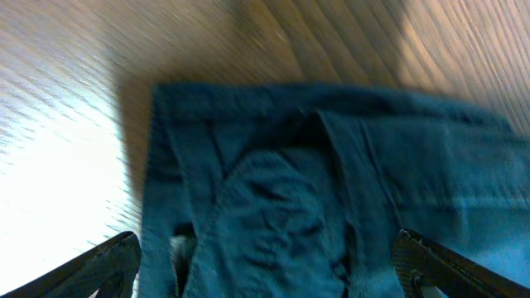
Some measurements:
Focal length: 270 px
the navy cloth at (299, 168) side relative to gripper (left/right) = right
